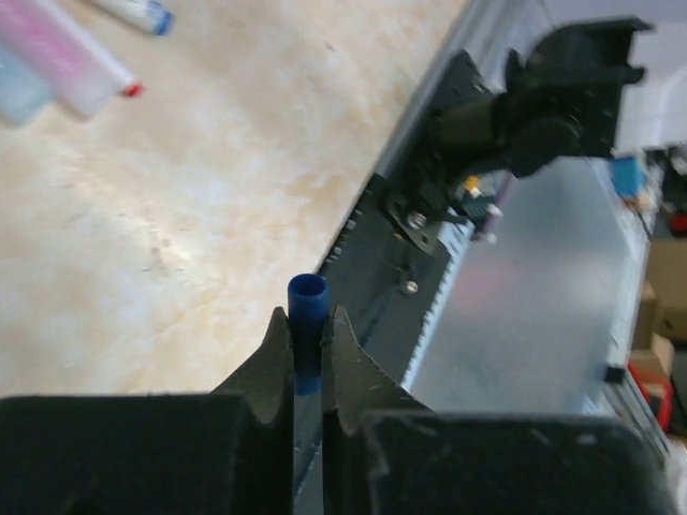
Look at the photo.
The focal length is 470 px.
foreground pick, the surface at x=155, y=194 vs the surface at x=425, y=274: The surface at x=155, y=194
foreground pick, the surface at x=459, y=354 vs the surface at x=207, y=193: The surface at x=207, y=193
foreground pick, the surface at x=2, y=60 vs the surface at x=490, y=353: The surface at x=2, y=60
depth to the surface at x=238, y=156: 27.6 cm
